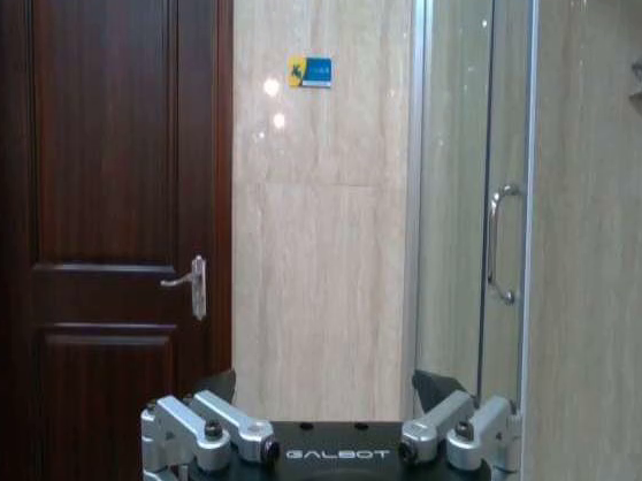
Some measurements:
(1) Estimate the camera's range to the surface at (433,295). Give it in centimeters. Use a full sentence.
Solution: From the viewpoint of this photo, the surface at (433,295) is 109.6 cm away.
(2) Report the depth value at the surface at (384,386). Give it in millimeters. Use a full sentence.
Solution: From where the picture was taken, the surface at (384,386) is about 1098 mm away.
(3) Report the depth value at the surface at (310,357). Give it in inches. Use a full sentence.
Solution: The surface at (310,357) sits 42.3 in from the camera.
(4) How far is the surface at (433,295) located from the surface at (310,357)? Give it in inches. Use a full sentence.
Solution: From the surface at (433,295) to the surface at (310,357) it is 15.2 in.
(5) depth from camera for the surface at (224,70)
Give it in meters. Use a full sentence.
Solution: The depth of the surface at (224,70) is 1.030 m.
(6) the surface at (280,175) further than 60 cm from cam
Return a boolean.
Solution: True
